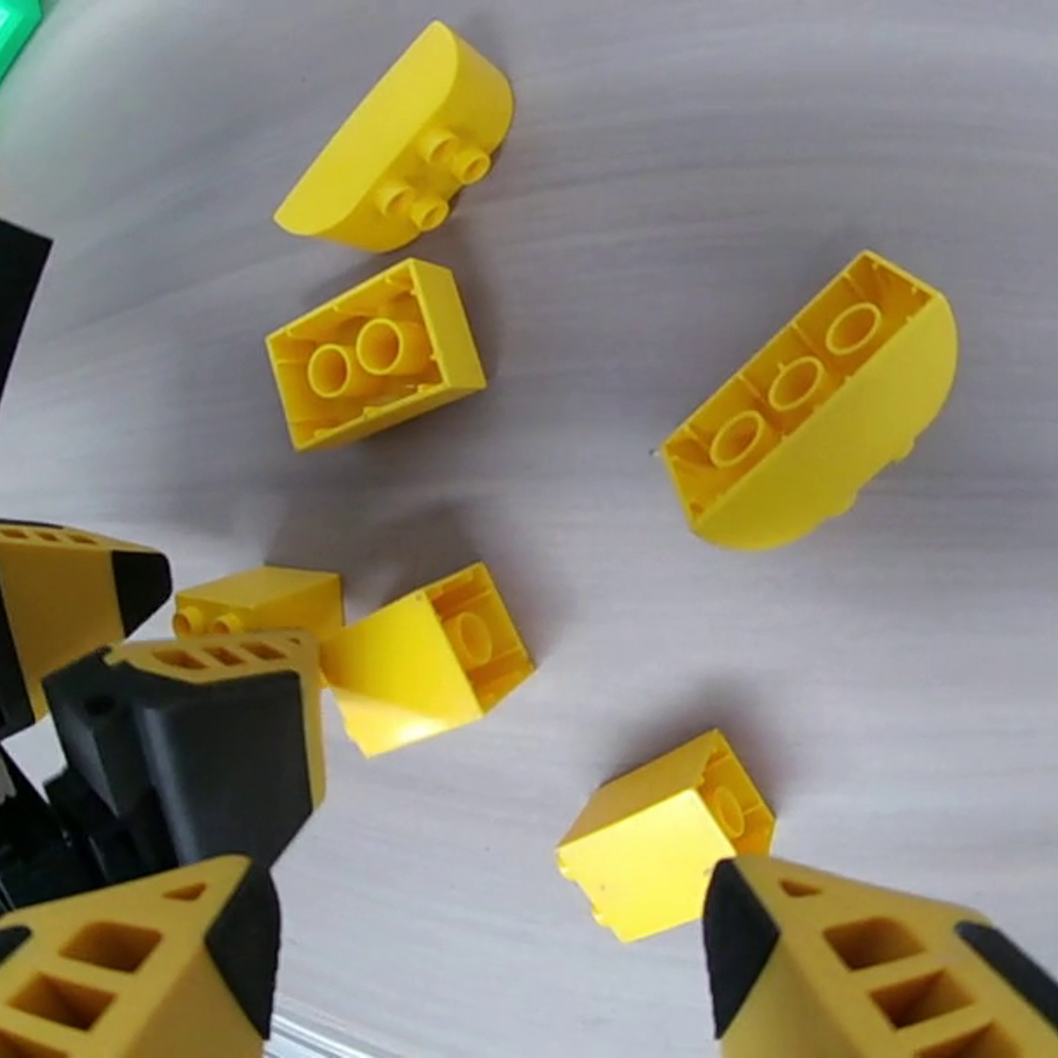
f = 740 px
Prompt: To widen the gap between the yellow lego near (834,402) and the yellow block near (428,663), which way in the picture should the yellow lego near (834,402) be slid, right or left?
Response: right

Prompt: If this image were shown on a transparent display and viewed from its front, is the yellow lego near (834,402) to the right or left of the yellow block near (428,663)?
Response: right

